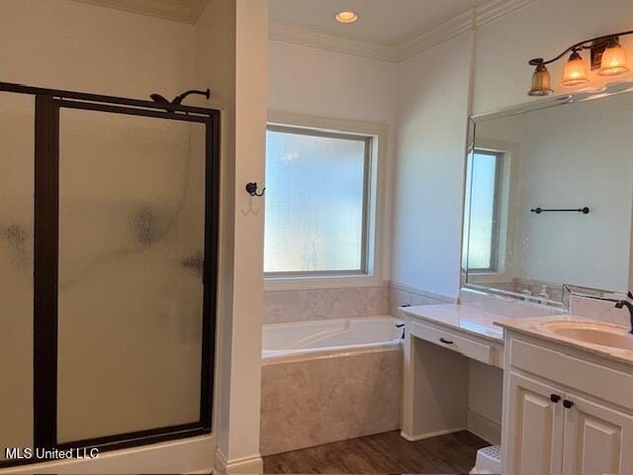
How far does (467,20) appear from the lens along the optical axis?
3.23 meters

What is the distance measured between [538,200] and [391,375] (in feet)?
4.53

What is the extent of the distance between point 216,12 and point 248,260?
4.64 ft

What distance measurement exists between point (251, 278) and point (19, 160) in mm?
1163

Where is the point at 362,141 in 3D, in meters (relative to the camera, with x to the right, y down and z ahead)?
(0.38, -0.79, 3.99)

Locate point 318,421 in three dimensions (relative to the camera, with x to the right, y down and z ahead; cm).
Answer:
(1, 108, 289)

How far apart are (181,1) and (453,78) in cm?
186

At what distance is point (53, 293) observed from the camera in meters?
2.25

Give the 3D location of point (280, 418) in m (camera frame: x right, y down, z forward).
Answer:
(-0.21, 1.03, 2.78)

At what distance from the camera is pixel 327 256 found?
3.92 meters

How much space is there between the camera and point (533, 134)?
286cm

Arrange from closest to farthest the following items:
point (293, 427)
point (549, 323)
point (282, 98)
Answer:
1. point (549, 323)
2. point (293, 427)
3. point (282, 98)

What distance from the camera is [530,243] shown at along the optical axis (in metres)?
2.88

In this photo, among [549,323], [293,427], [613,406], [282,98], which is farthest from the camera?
[282,98]

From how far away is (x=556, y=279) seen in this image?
8.90 feet

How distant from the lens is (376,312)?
399cm

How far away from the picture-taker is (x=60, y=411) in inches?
90.4

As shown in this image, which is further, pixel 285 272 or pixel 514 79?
pixel 285 272

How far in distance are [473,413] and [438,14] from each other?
2.64m

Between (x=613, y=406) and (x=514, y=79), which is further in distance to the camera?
(x=514, y=79)

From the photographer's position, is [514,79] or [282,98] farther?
[282,98]

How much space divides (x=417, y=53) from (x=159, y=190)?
2325 mm

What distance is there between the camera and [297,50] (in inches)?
140
